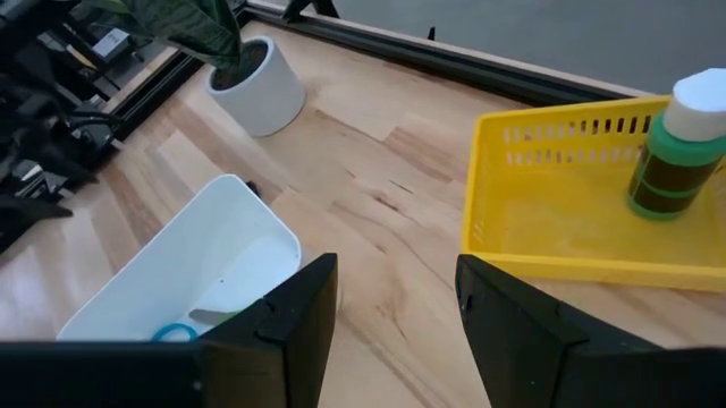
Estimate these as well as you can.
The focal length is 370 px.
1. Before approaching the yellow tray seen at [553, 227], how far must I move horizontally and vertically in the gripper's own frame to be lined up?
To center the yellow tray seen at [553, 227] on the tool axis, the gripper moves 13 cm right and 5 cm down.
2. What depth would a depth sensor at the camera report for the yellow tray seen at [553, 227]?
The distance from the camera to the yellow tray seen at [553, 227] comes out to 26 cm.
